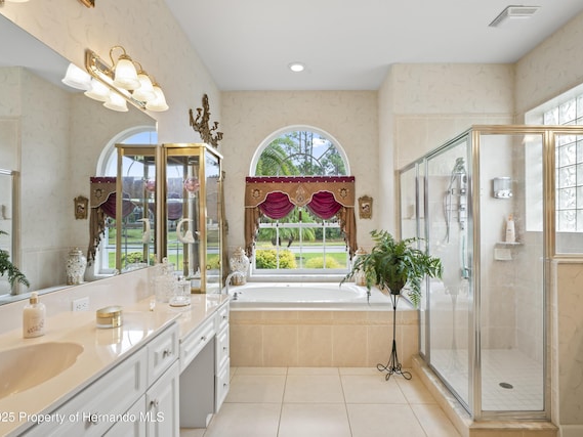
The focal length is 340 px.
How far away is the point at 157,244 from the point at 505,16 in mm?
3081

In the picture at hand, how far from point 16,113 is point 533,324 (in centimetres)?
280

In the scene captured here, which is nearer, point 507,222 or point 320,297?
point 507,222

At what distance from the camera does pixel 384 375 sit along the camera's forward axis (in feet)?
9.33

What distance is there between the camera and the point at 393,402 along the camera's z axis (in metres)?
2.42

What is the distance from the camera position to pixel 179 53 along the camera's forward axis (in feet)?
9.27

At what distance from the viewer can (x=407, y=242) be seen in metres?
2.84

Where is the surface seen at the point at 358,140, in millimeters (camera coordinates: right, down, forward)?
(820, -954, 4173)

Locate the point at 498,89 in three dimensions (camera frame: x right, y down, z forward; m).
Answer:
(2.12, -1.32, 3.43)

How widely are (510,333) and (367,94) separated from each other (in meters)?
3.09

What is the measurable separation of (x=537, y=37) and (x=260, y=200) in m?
3.13

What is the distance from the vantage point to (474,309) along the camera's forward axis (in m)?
2.03

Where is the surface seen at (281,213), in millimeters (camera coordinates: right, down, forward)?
(-120, -62, 4169)

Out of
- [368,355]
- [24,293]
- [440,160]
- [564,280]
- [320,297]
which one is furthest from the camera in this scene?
[320,297]

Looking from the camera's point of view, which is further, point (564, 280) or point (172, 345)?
point (564, 280)

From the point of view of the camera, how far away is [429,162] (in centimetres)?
273

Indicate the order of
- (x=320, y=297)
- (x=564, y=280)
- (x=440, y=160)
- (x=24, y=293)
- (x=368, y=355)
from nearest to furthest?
(x=24, y=293) → (x=564, y=280) → (x=440, y=160) → (x=368, y=355) → (x=320, y=297)

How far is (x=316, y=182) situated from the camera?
13.5 ft

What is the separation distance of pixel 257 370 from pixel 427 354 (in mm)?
1441

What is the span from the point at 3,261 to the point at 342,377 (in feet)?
7.96

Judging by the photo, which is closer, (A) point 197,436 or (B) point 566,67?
(A) point 197,436

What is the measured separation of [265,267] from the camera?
14.5 feet

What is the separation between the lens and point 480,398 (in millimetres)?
1996
